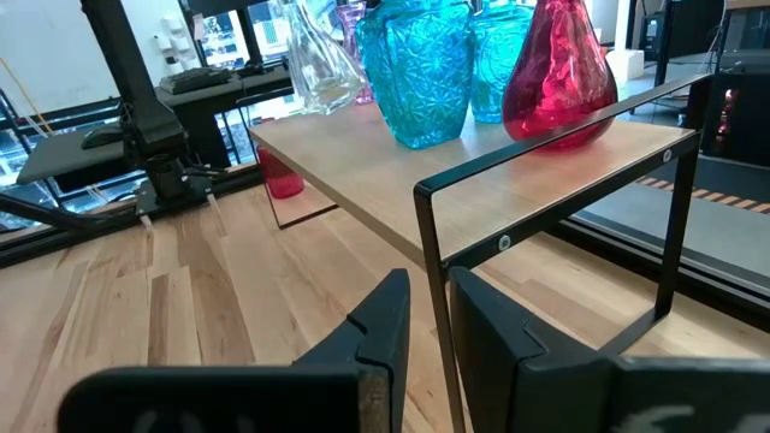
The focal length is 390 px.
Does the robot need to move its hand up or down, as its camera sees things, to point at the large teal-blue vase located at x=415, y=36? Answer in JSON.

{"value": "up"}

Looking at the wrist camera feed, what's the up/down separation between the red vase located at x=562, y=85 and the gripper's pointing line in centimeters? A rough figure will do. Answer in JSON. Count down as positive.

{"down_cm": -5}

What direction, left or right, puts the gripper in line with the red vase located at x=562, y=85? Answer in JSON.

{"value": "right"}

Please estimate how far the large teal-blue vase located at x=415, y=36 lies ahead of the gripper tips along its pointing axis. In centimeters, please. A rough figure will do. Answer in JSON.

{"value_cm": 19}

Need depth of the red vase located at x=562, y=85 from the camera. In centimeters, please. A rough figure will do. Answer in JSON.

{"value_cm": 23}

